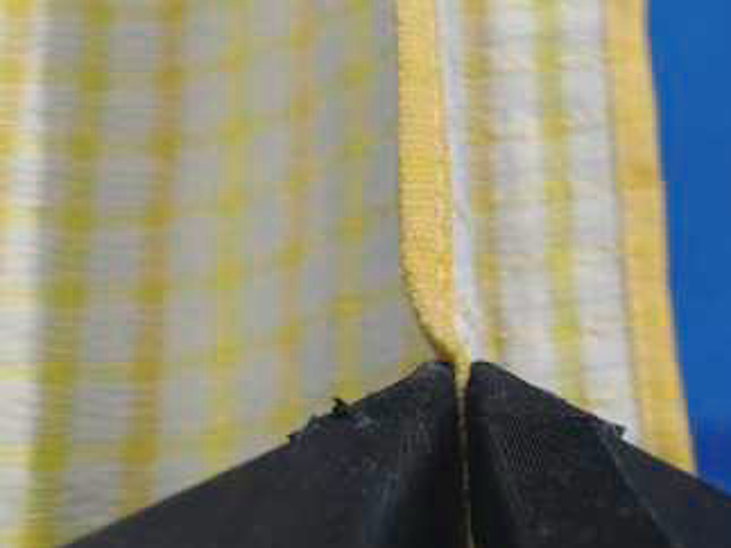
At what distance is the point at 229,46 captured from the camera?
0.246 meters

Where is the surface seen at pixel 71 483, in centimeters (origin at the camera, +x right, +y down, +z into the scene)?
(-4.4, 3.1, 21.5)

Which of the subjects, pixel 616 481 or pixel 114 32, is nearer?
pixel 616 481

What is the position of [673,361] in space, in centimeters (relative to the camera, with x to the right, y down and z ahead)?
(5.0, 1.4, 23.3)

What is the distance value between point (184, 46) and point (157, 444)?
0.232 feet

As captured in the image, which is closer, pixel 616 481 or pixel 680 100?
pixel 616 481

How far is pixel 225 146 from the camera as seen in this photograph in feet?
0.786

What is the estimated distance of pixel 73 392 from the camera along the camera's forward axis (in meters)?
0.221

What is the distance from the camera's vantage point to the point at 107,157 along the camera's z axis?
0.239 metres

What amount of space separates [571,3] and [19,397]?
0.118m

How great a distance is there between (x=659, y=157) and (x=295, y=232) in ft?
0.226

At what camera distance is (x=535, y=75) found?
251mm

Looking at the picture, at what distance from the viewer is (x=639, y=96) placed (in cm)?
25.2

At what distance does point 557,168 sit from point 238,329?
0.203ft

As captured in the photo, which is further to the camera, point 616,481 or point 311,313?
point 311,313

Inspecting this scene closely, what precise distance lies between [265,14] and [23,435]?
0.081 m

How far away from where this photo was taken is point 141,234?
23.4cm

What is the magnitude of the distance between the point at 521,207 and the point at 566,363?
28 mm

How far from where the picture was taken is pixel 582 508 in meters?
0.096

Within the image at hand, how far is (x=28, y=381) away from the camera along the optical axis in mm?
220

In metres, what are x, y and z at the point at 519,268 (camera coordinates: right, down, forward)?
(0.025, -0.001, 0.237)
